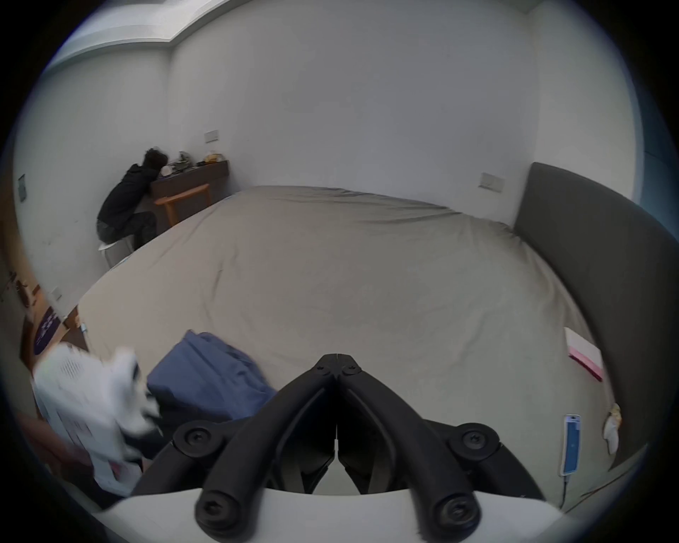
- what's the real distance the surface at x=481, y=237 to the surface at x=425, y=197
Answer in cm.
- Just about 48.4 centimetres.
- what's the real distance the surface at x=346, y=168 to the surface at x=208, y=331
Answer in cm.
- Just about 121.4 centimetres.
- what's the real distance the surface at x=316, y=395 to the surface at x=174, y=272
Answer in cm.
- Just about 71.3 centimetres.
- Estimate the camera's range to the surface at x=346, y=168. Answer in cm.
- About 120.9 centimetres from the camera.
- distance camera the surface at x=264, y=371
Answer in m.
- It's about 0.315 metres away.
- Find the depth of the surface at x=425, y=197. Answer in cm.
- That's 116.5 centimetres.
